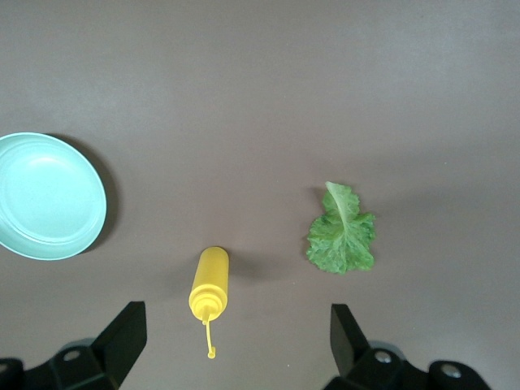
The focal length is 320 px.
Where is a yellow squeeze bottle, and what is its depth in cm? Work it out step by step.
Position in the image: (210, 280)
Edge pixels: (189, 296), (226, 305)
Apparent span = √((226 − 189)² + (305 − 296)²) = 38 px
Physical span ≈ 4.7 cm
Depth = focal length × physical span ÷ apparent span = 320 × 4.7 ÷ 38 = 39.6 cm
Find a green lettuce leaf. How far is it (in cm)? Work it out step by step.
Position in the image: (341, 240)
Edge pixels: (310, 226), (374, 230)
Apparent span = √((374 − 310)² + (230 − 226)²) = 64 px
Physical span ≈ 10.7 cm
Depth = focal length × physical span ÷ apparent span = 320 × 10.7 ÷ 64 = 53.5 cm
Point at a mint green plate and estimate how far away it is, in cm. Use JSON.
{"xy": [41, 195], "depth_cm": 48.6}
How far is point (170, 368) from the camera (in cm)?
57.9
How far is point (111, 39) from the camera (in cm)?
44.0
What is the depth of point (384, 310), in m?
0.560
